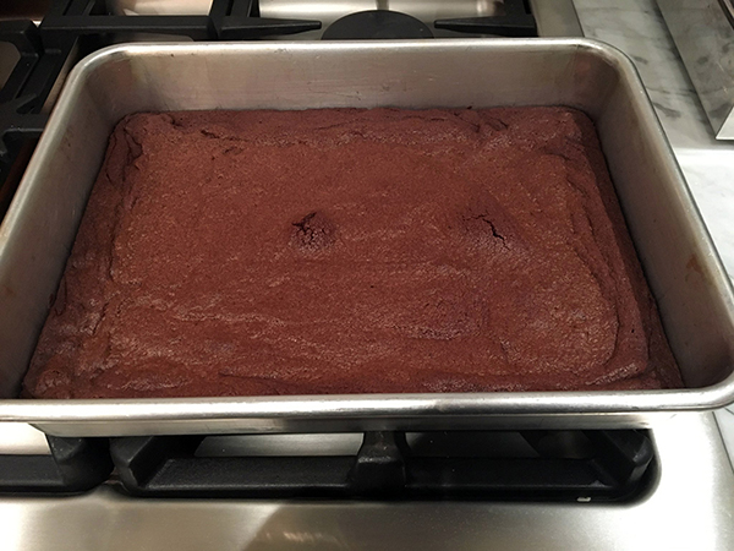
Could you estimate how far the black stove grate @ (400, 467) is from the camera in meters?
0.431 metres
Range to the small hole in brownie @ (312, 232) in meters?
0.515 metres
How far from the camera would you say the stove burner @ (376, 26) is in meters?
0.628 metres
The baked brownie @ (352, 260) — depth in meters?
0.511 metres
